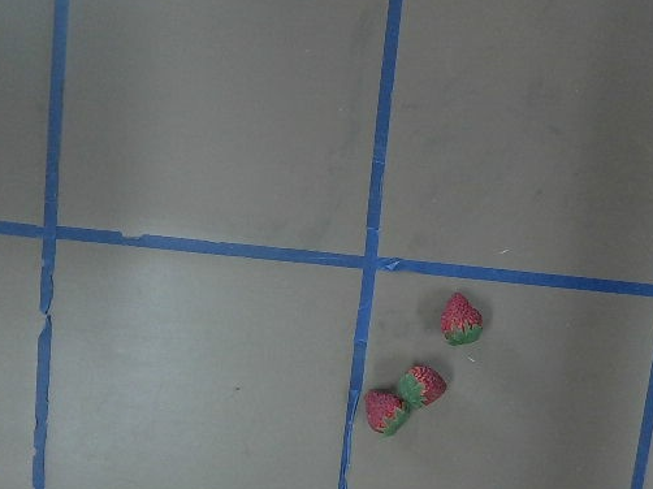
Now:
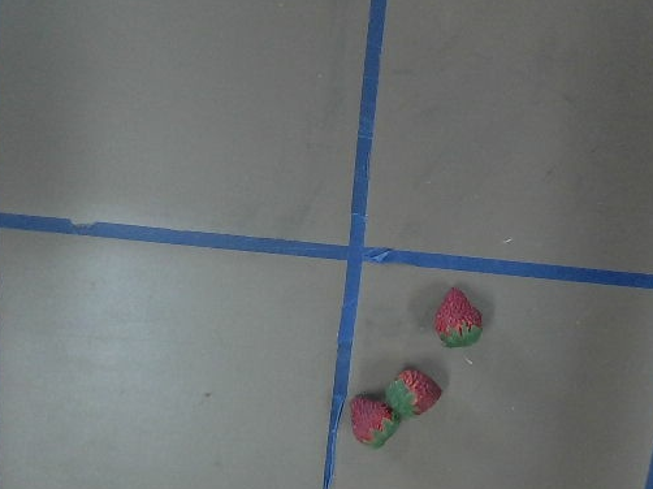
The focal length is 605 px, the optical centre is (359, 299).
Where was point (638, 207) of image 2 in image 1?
[617, 222]
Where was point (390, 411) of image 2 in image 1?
[401, 401]
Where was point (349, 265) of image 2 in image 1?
[364, 273]
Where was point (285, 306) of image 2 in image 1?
[308, 309]
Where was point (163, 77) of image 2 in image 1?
[206, 110]
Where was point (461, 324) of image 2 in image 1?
[463, 323]
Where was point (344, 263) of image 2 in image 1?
[360, 271]
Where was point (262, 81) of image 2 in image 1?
[290, 114]
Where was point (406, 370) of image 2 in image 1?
[415, 365]
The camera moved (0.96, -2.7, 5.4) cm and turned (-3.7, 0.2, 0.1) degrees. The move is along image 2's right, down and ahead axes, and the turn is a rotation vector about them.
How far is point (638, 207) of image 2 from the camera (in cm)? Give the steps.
Match in image 1: (617, 222)
Lens distortion: small
With the camera's turn undone = (617, 222) rotated by (3.7, -0.2, -0.1) degrees = (617, 182)
Parallax in y = 182 - 207 = -25 px
Pixels from centre = 182 - 299 = -117 px
Depth = (focal length * move down - pixels from centre * move ahead) / parallax = (605 * (-2.7) - (-117) * 5.4) / (-25) = (-1633.5 - (-631.8)) / (-25) = -1001.7 / (-25) = 40.1 cm
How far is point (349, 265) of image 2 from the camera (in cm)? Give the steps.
Match in image 1: (364, 273)
Lens distortion: small
With the camera's turn undone = (364, 273) rotated by (3.7, -0.2, -0.1) degrees = (362, 234)
Parallax in y = 234 - 265 = -31 px
Pixels from centre = 234 - 299 = -65 px
Depth = (focal length * move down - pixels from centre * move ahead) / parallax = (605 * (-2.7) - (-65) * 5.4) / (-31) = (-1633.5 - (-351)) / (-31) = -1282.5 / (-31) = 41.4 cm
